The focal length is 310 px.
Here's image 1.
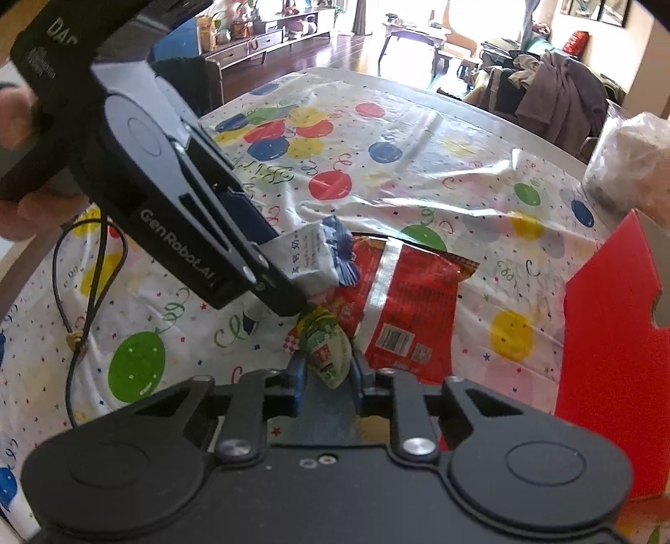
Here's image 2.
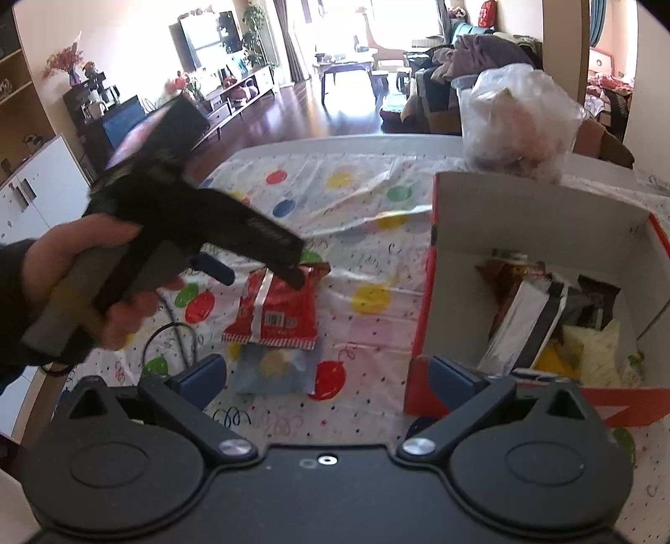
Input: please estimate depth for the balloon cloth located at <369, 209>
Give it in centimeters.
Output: 43.6 cm
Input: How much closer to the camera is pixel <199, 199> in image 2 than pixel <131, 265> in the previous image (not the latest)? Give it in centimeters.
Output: 4.3 cm
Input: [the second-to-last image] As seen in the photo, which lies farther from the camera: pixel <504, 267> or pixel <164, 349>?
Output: Pixel <504, 267>
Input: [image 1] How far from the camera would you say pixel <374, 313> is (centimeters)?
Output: 17.1 cm
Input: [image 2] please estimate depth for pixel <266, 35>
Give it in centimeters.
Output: 328.0 cm
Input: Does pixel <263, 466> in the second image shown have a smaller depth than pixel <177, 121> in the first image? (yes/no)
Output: Yes
